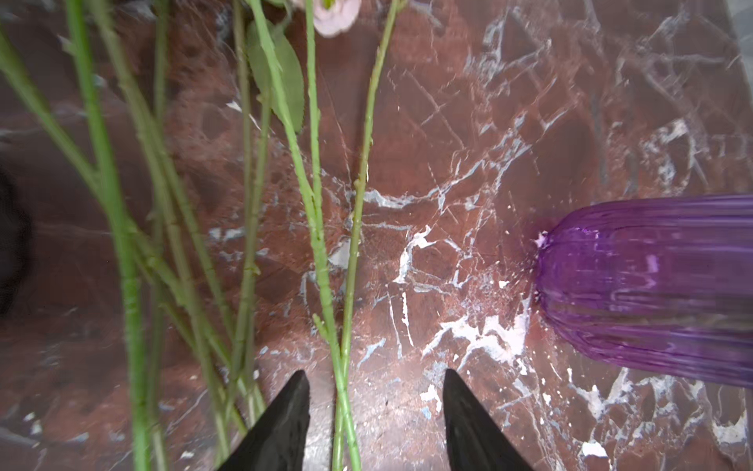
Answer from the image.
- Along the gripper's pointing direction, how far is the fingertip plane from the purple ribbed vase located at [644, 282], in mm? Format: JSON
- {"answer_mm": 56}
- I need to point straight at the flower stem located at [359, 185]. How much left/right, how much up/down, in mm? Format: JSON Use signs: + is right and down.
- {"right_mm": -8, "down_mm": -41}
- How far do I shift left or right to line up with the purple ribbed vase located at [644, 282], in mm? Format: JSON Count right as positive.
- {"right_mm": 151}
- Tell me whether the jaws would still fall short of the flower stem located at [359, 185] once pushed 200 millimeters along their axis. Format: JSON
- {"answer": false}
